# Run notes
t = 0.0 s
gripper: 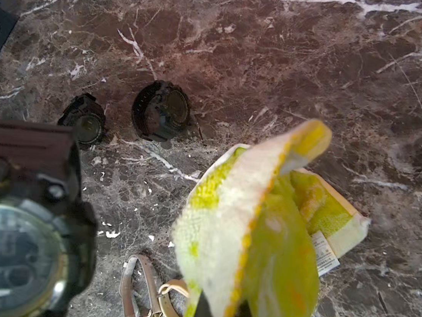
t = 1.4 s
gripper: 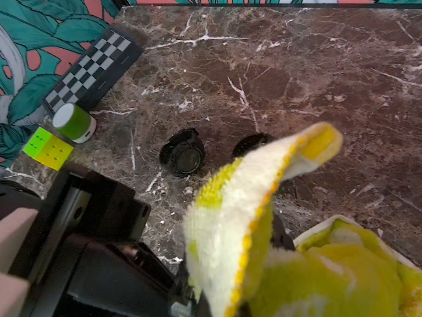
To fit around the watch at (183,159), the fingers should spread 2.8 inches.
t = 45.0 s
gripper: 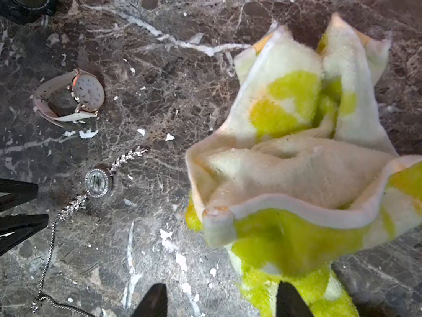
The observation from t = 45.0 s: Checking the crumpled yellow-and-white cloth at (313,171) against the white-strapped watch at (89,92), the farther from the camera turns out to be the white-strapped watch.
